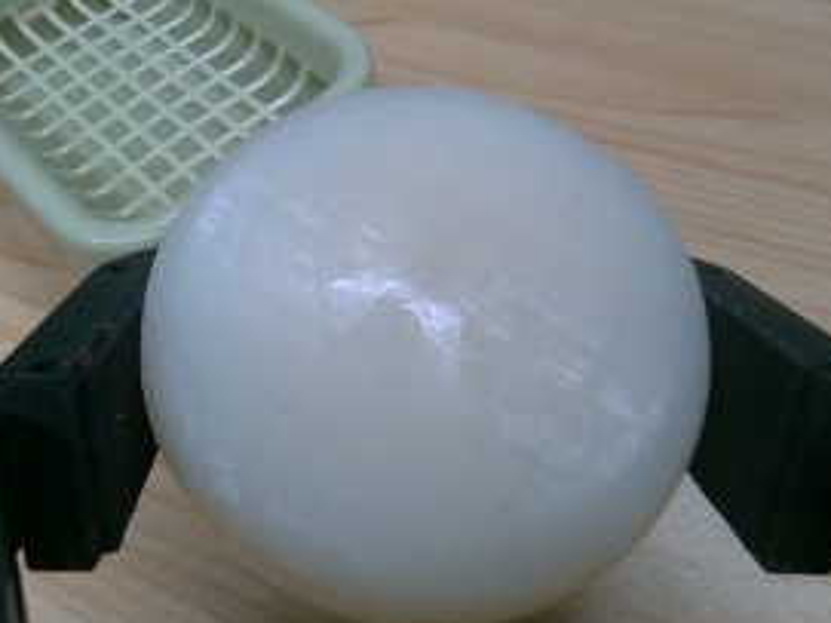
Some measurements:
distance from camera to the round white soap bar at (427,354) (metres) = 0.07
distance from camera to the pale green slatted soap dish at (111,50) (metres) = 0.19
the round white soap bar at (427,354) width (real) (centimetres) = 6
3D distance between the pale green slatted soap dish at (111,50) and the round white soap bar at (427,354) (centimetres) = 17
